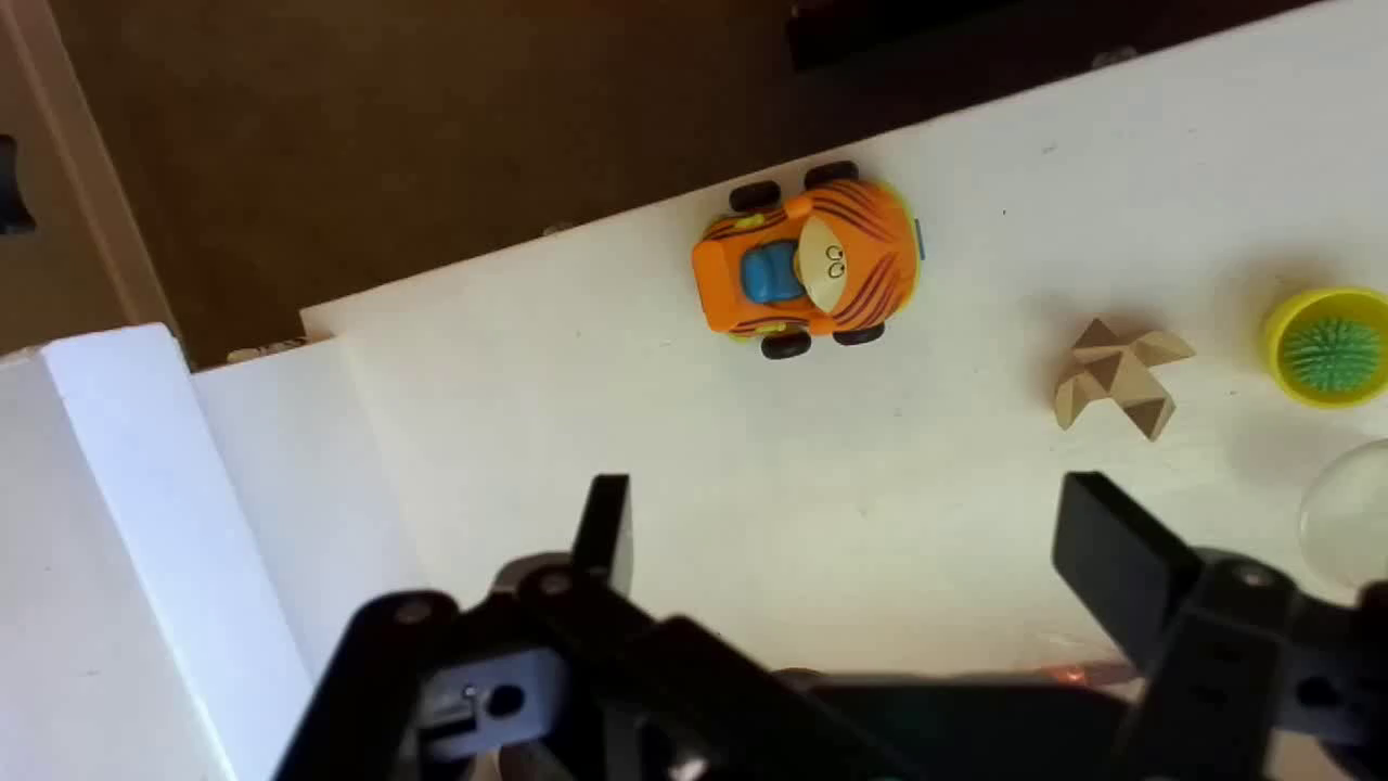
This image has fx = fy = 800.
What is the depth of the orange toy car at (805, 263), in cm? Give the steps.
Physical size ≈ 11.8 cm
Edge pixels: (699, 289), (918, 236)
Apparent size = √((918 - 699)² + (289 - 236)²) = 225 px
Depth = focal length × physical size / apparent size = 800 × 11.8 / 225 = 42.0 cm
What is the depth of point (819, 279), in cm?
40.1
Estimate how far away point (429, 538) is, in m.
0.567
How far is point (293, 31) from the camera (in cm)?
130.7
